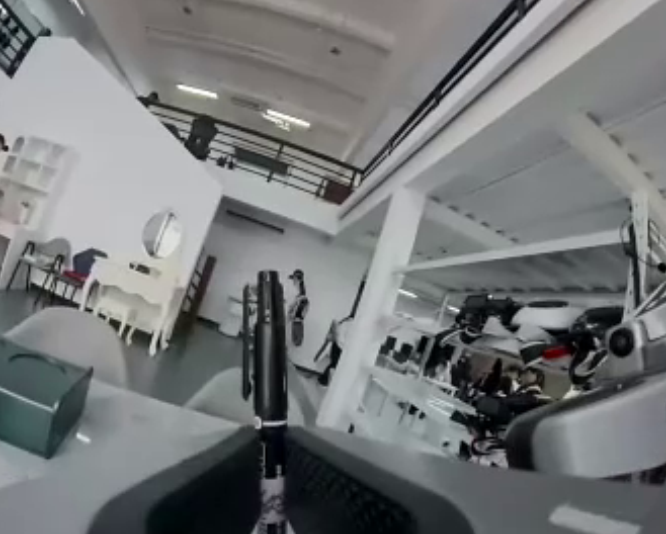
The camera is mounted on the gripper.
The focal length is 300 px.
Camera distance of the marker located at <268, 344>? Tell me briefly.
Maybe 0.3 feet.
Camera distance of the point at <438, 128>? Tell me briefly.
Maybe 8.1 feet.
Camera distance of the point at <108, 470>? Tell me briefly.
Maybe 0.9 feet.
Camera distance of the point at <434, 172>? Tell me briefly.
Maybe 8.5 feet.
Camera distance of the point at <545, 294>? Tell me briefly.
Maybe 6.2 feet.
